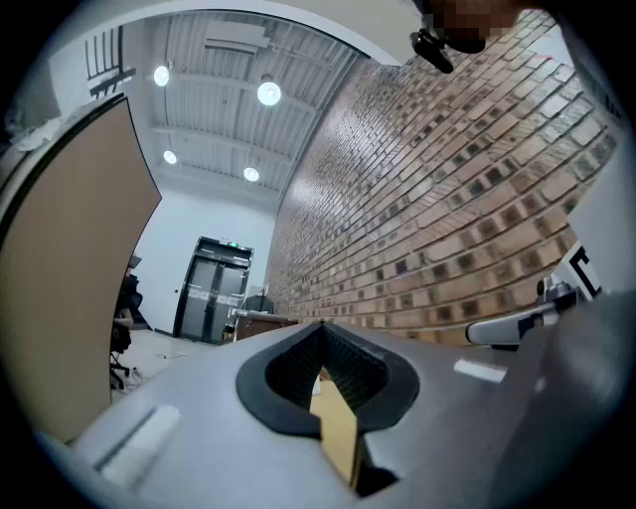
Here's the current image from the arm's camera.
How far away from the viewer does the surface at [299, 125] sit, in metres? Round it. 3.20 m.
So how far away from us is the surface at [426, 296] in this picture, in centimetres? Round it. 40 cm.
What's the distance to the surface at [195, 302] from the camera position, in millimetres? 3363 mm.
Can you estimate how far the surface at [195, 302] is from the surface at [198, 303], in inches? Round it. 4 in.
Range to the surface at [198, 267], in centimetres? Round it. 367 cm.
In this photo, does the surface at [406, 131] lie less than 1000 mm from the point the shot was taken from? Yes.
